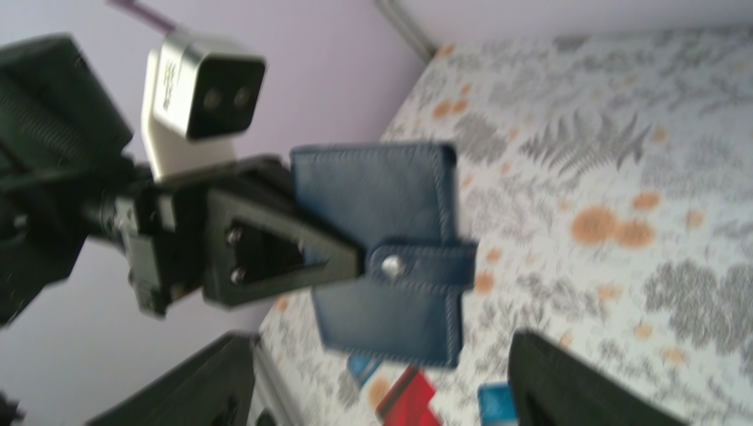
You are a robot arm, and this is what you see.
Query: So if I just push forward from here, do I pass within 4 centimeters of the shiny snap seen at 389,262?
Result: yes
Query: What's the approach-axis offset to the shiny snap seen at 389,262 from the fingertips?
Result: 7.0 centimeters
